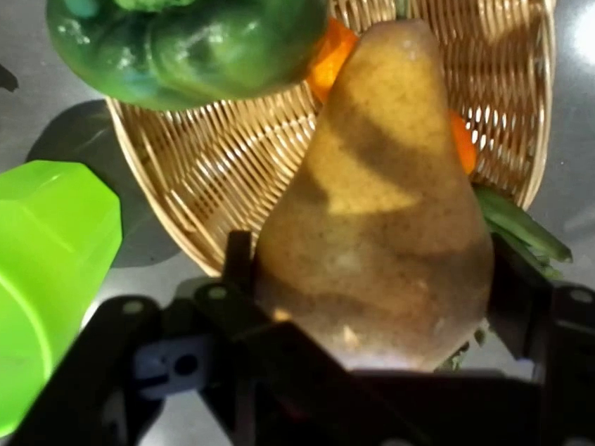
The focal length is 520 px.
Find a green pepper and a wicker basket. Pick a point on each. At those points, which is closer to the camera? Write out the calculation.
Green pepper: at (187, 35), depth ≈ 13.0 cm
Wicker basket: at (233, 169), depth ≈ 24.5 cm
Compare the depths: 13.0 < 24.5
Answer: green pepper
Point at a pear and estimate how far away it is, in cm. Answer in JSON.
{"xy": [375, 196], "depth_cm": 13.2}
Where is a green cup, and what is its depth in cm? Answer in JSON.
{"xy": [46, 233], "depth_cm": 19.9}
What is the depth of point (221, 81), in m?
0.138
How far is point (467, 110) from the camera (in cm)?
22.4
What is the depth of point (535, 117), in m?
0.194
